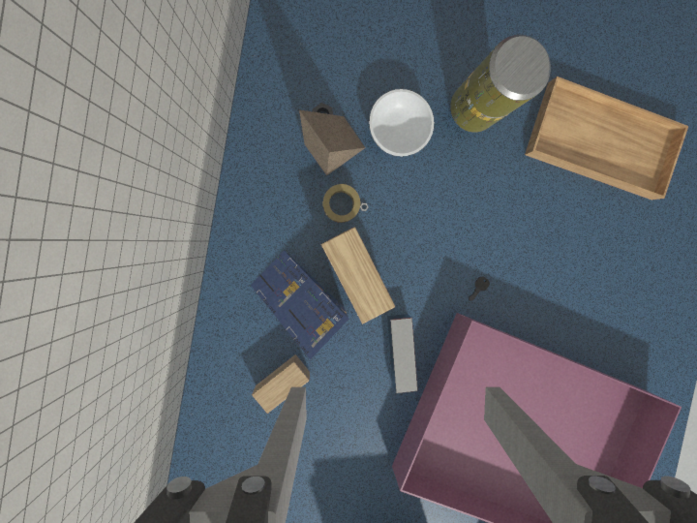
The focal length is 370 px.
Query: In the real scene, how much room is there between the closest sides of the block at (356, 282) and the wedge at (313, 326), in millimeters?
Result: 11
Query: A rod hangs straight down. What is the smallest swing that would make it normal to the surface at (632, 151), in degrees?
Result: 0
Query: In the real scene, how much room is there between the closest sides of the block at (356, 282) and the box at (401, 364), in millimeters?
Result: 20
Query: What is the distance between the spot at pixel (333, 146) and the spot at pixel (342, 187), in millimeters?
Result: 94
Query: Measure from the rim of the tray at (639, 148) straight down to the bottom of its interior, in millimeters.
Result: 17
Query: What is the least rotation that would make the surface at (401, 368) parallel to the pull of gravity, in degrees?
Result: 90
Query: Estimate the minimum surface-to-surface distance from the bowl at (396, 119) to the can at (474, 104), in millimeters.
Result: 34
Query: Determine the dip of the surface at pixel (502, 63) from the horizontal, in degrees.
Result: 0
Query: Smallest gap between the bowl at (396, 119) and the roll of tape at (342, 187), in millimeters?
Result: 61
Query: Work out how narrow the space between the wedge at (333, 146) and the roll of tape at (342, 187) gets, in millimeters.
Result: 18
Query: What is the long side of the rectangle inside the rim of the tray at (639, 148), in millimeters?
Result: 194
